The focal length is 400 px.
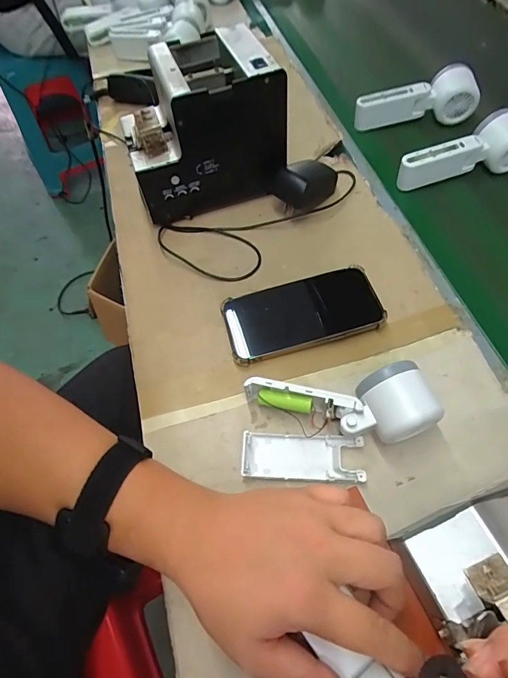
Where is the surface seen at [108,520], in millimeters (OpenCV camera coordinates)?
(-90, 113, 247)

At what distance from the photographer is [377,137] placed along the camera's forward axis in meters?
0.629

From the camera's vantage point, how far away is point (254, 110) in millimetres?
439

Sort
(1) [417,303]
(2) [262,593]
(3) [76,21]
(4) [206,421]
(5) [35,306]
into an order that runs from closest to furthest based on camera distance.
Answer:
1. (2) [262,593]
2. (4) [206,421]
3. (1) [417,303]
4. (3) [76,21]
5. (5) [35,306]

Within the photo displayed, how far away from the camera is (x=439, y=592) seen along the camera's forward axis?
0.234 meters

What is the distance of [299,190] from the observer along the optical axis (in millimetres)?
487

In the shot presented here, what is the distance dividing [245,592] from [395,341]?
0.273 metres

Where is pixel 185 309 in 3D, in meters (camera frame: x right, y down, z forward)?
(-0.077, -0.033, 0.448)

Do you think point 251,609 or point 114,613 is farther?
point 114,613

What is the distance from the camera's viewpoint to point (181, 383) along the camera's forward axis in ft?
1.306

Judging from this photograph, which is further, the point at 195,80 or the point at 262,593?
the point at 195,80

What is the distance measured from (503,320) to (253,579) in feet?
2.041

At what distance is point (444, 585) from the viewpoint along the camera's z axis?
235 mm

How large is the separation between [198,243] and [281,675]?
16.64 inches

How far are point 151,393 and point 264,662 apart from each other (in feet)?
0.775

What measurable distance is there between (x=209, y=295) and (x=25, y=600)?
34.1 cm

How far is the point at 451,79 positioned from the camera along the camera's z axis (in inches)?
22.76

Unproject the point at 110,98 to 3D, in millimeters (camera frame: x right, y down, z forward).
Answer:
(-254, -425, 705)

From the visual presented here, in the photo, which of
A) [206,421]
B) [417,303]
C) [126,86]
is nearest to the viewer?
[206,421]

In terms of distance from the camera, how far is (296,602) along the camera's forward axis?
0.223 meters

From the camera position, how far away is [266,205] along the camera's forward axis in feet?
1.735

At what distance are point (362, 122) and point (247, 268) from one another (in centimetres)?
32.6

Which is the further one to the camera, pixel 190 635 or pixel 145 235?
pixel 145 235
